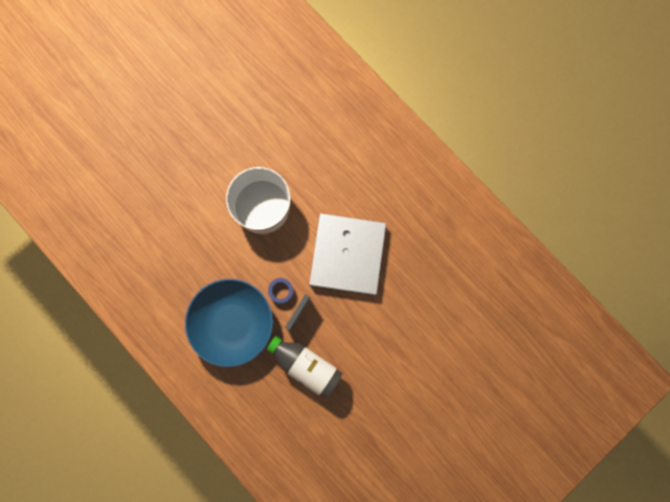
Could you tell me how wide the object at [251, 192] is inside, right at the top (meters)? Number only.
0.11
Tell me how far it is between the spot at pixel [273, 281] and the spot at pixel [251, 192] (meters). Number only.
0.18
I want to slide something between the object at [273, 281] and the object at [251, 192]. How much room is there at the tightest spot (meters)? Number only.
0.09
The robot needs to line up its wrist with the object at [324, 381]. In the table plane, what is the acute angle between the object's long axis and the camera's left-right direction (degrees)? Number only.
34
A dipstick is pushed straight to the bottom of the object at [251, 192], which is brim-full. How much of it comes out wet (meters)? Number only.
0.07
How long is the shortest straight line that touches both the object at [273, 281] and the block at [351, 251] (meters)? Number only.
0.03
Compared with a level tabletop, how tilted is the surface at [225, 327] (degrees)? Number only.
0
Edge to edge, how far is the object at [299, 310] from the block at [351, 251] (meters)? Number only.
0.02
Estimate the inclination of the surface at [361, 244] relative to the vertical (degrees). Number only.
90
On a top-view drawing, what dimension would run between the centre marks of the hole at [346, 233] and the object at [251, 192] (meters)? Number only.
0.17
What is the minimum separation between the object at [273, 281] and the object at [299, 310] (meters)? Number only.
0.02
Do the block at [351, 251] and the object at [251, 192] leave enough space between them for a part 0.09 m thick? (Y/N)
N
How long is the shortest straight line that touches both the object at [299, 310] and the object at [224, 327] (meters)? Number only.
0.02
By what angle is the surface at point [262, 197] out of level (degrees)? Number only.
0
